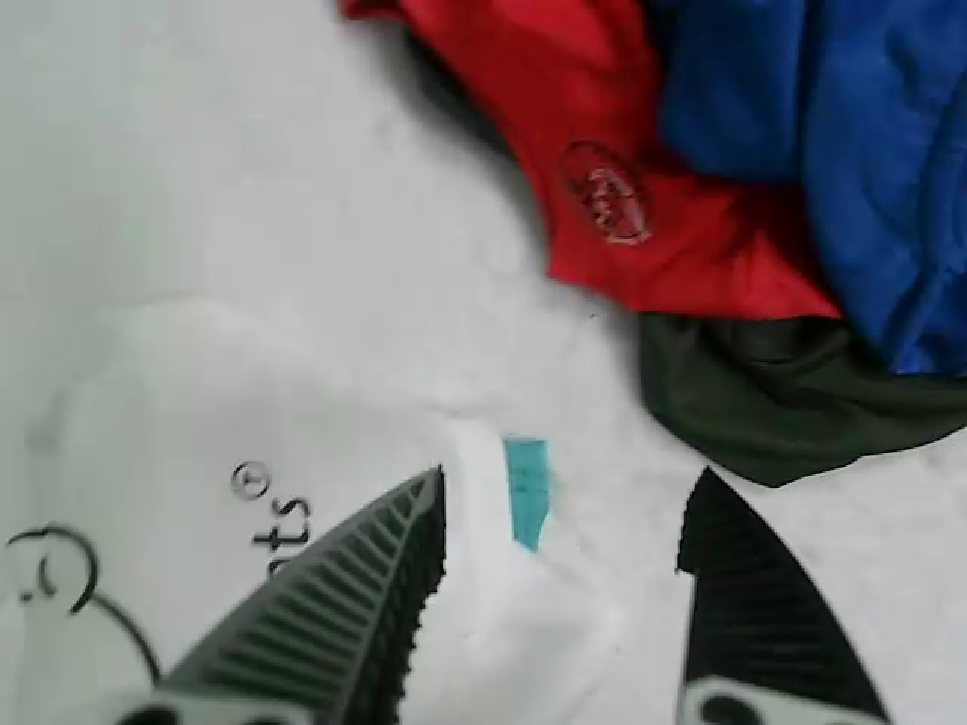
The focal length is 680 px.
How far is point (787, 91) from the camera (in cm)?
15.5
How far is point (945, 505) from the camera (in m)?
0.227
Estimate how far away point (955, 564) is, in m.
0.230
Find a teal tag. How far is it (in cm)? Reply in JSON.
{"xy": [528, 485], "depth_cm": 23.8}
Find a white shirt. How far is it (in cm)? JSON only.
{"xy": [182, 410], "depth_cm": 27.2}
